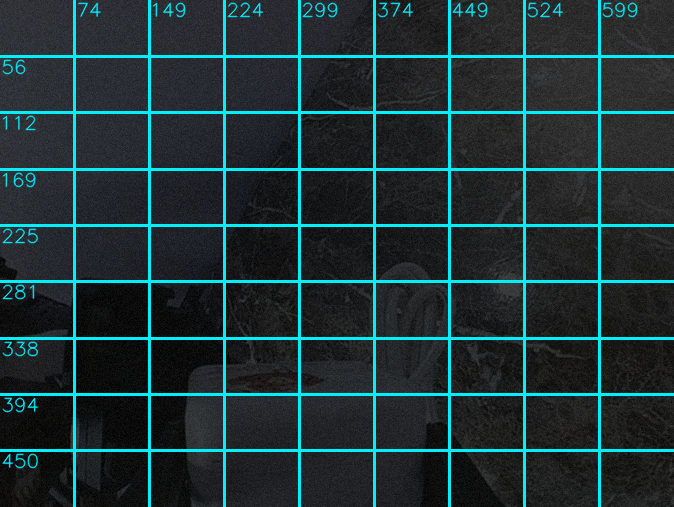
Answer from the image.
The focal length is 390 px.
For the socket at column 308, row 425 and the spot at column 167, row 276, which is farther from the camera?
the spot at column 167, row 276
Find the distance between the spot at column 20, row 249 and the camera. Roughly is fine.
0.47 m
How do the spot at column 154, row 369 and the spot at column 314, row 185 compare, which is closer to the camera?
the spot at column 154, row 369
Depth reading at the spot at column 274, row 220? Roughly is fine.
0.55 m
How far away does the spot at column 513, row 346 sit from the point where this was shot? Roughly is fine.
0.26 m
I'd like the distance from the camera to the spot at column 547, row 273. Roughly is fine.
0.26 m
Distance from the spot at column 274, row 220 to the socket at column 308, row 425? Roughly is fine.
0.49 m
